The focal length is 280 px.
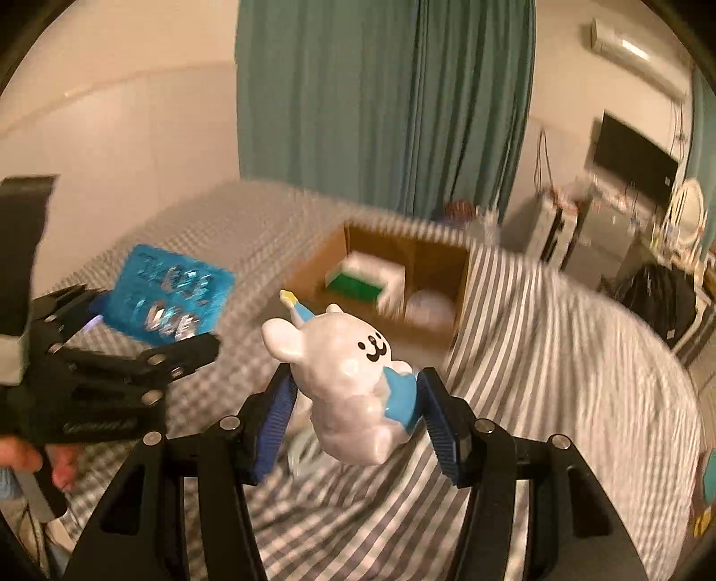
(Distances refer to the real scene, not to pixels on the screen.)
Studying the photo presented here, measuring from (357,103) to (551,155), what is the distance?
4.805 feet

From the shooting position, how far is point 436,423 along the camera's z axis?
0.287ft

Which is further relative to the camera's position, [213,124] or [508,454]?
[213,124]

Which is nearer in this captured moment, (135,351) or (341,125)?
(135,351)

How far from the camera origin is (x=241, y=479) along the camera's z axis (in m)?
0.06

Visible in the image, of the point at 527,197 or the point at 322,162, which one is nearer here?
the point at 322,162

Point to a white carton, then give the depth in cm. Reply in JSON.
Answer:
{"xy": [372, 277], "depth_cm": 39.8}

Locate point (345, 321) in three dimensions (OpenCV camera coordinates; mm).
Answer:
(-4, 8, 108)

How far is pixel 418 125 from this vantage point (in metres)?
2.00

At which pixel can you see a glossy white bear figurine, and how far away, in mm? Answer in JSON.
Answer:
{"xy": [340, 380], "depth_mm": 90}

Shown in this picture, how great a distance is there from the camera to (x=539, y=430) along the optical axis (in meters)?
0.23

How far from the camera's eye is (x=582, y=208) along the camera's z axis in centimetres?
129.8

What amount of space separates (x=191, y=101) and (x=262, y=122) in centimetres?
38.9

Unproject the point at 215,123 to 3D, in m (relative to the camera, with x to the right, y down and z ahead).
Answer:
(-0.504, -0.635, 0.751)

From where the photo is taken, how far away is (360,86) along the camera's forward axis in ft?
4.36

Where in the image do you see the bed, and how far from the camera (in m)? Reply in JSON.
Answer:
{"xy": [537, 358], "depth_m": 0.315}

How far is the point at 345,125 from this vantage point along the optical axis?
1391 mm

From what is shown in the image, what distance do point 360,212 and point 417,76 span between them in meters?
1.97

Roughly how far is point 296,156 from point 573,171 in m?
1.94

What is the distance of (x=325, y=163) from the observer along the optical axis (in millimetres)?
1416
